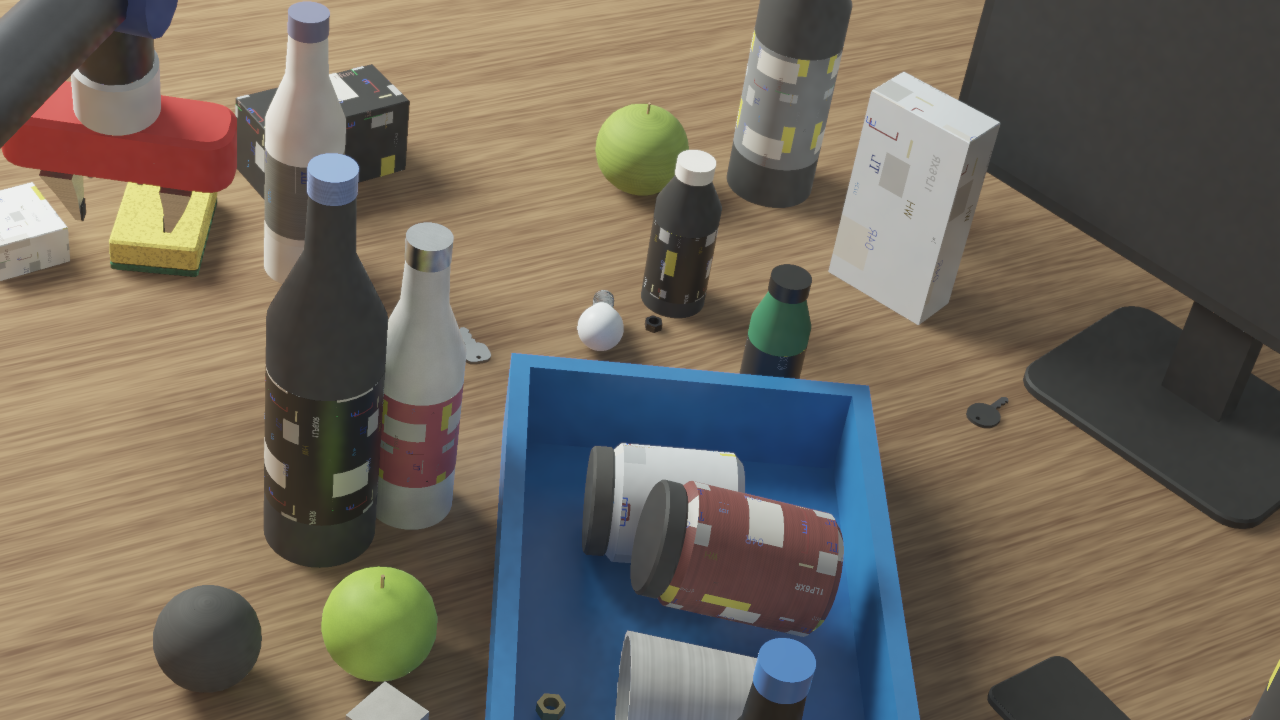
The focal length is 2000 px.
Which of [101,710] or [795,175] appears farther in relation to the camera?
[795,175]

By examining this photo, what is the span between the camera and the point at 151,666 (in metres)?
1.267

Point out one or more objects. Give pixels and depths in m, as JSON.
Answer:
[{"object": "bulb", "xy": [601, 323], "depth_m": 1.539}, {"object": "nut", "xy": [653, 324], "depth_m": 1.586}]

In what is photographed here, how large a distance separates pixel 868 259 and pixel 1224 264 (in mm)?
288

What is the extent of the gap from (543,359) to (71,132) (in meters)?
0.358

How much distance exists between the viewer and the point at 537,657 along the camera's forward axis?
1.310 m

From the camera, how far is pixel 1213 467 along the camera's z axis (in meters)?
1.536

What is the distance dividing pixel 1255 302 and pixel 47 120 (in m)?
0.878

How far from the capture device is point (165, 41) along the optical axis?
182.1 centimetres

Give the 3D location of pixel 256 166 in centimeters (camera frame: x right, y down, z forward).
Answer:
(-31.5, -15.9, 164.8)

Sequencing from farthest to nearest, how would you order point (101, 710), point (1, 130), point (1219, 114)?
point (1219, 114)
point (101, 710)
point (1, 130)

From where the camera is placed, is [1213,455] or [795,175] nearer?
[1213,455]

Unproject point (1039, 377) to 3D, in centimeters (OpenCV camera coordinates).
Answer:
(31.8, 1.4, 159.3)

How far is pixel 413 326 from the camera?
4.227 feet

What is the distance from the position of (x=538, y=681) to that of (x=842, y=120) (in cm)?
76.0

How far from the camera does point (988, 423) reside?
1.552m

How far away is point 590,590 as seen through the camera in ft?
4.469

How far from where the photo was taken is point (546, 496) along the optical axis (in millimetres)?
1427
